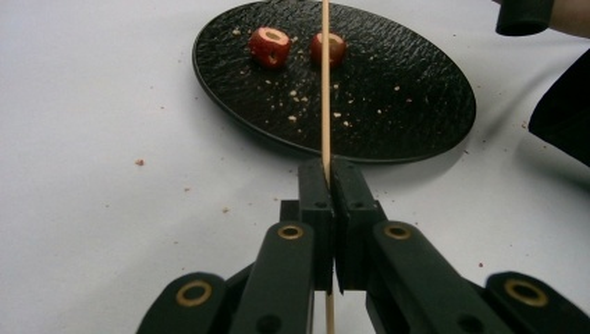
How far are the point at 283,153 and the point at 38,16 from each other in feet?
0.79

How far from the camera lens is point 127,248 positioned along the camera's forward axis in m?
0.13

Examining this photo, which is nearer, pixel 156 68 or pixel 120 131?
pixel 120 131

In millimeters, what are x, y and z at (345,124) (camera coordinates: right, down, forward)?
(32, -27, 194)

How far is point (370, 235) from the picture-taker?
0.07 m

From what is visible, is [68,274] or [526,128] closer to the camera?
[68,274]

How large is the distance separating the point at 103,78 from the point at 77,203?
10.4cm

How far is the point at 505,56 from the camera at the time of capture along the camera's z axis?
33.1 cm

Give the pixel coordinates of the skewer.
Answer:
[324, 89]

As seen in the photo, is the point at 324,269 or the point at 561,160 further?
the point at 561,160

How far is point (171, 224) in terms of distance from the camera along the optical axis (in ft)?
0.47

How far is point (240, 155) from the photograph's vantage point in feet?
0.59

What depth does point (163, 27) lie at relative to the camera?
0.26m

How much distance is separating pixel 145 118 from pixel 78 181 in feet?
0.18

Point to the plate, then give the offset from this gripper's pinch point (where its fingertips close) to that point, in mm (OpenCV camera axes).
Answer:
[416, 89], offset (85, -68, 122)

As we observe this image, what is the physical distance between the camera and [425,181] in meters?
0.19

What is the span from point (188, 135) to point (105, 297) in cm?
9.6

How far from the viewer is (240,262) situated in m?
0.14

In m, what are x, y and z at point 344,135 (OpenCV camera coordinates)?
(0.030, -0.019, 0.184)
